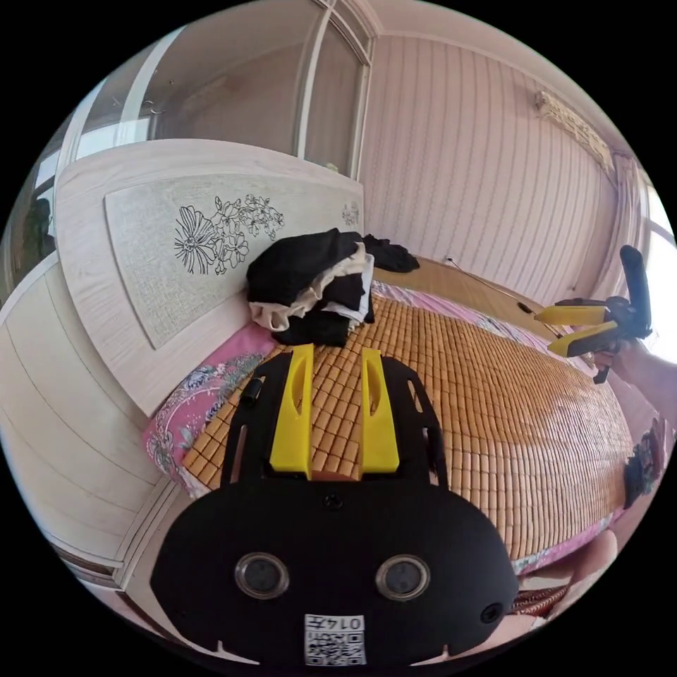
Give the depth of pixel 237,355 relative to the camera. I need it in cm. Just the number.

55.8

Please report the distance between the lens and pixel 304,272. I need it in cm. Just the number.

51.0

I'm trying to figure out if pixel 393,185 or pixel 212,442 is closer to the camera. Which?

pixel 212,442

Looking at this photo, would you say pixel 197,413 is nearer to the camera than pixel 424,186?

Yep

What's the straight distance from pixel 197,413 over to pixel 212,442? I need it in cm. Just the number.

9.1

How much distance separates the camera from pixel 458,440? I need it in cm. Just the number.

44.5

